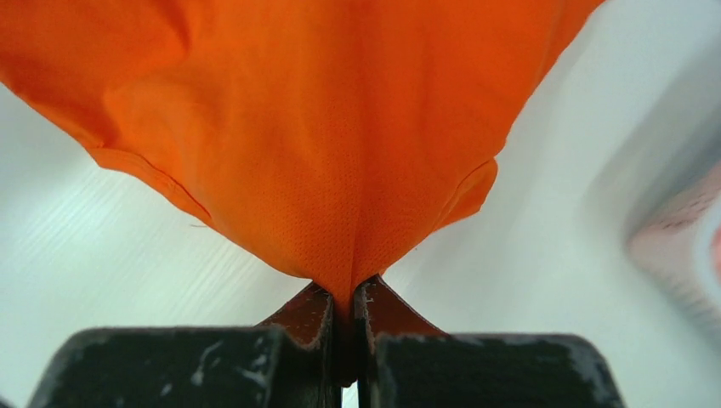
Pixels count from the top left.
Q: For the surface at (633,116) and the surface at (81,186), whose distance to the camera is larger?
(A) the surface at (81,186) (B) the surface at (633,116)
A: B
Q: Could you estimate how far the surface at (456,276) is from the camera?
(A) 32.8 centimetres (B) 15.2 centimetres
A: A
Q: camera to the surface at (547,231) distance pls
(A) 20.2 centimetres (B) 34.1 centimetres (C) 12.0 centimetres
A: B
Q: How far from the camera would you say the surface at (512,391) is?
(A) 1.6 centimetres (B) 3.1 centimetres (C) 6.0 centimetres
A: B
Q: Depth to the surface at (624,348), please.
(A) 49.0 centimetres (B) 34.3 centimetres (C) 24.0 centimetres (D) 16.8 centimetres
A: B
